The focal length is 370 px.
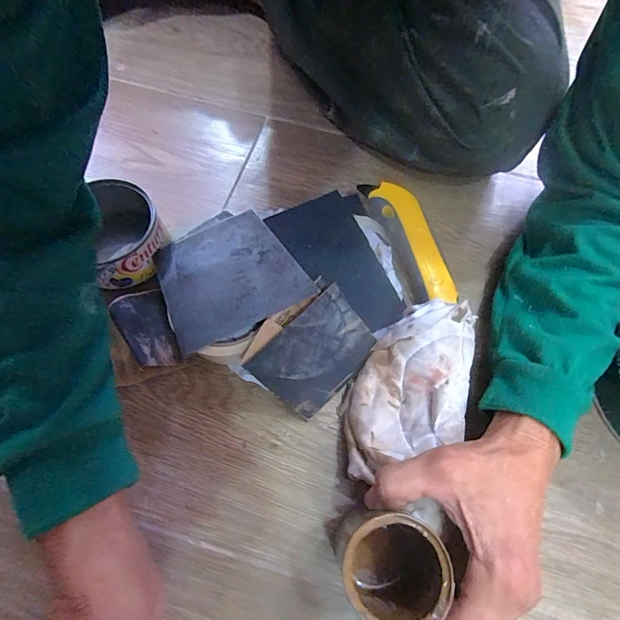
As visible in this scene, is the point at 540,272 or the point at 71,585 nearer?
the point at 71,585

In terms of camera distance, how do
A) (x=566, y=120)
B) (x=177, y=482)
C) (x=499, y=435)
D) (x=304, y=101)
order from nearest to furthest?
(x=499, y=435), (x=177, y=482), (x=566, y=120), (x=304, y=101)

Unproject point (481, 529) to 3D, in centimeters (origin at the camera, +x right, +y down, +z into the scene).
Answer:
(9.1, 11.7, 17.8)

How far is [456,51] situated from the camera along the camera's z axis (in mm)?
298

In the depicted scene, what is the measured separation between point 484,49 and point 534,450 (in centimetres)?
28.0

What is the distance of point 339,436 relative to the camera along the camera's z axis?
276 millimetres

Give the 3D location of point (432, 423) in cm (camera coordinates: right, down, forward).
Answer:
(8.6, 8.1, 24.5)

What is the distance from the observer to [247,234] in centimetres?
31.3

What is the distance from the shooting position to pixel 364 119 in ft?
1.291

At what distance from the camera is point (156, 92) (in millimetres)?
437

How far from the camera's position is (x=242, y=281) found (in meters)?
0.296

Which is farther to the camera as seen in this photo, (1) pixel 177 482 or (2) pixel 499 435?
(1) pixel 177 482

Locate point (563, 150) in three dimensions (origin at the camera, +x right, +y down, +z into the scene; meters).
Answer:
(0.198, -0.121, 0.298)

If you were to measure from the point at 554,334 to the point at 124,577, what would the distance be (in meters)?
0.300

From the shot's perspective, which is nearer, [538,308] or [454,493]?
[454,493]

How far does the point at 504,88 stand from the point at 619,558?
34.9 centimetres

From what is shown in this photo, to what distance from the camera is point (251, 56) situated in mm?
467

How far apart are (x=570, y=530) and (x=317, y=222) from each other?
319mm

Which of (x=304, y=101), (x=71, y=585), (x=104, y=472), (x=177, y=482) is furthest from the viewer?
(x=304, y=101)

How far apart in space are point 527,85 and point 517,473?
0.895 feet

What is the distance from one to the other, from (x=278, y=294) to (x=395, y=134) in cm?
20.6

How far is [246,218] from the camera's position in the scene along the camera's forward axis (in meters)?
0.319

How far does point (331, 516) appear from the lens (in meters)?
0.248
